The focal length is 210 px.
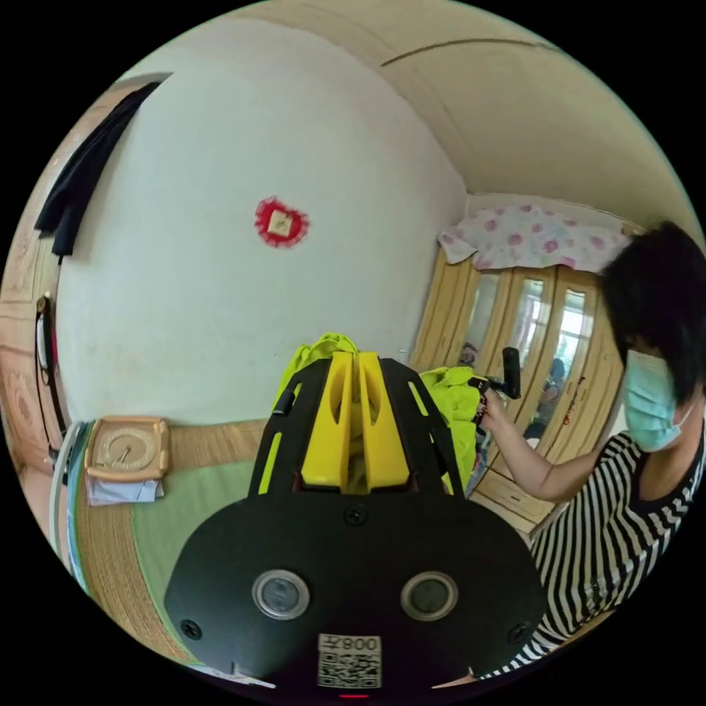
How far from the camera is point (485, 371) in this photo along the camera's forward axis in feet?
4.704

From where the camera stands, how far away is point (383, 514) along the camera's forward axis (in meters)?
0.047

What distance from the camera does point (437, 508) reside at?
0.047 meters

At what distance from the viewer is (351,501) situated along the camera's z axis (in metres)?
0.050

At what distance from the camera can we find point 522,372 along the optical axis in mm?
1271

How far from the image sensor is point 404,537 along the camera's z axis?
4.1 cm

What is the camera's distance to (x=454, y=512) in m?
0.045

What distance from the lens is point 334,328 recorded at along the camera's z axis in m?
1.273

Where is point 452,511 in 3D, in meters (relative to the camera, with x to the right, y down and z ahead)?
(0.028, 0.043, 0.046)

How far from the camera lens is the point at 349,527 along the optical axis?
44 mm
